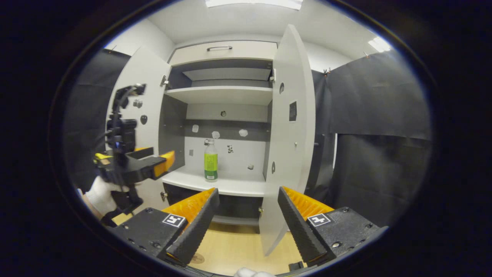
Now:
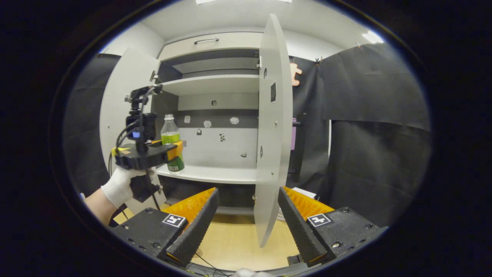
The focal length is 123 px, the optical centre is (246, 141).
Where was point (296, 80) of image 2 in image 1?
hidden
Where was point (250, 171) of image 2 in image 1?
[257, 184]
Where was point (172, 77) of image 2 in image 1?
[182, 84]
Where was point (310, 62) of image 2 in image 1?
[318, 74]
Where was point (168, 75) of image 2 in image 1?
[178, 81]
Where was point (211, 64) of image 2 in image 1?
[222, 73]
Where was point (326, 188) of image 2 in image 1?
[329, 199]
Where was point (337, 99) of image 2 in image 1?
[344, 112]
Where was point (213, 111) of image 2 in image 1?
[223, 122]
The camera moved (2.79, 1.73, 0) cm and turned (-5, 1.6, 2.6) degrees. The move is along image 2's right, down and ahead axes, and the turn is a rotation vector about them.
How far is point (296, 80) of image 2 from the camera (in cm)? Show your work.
Same point in image 1: hidden, so can't triangulate
Estimated depth ≈ 86.4 cm
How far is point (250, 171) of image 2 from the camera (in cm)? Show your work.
Same point in image 1: (257, 184)
Lens distortion: too large to triangulate
Estimated depth ≈ 54.9 cm
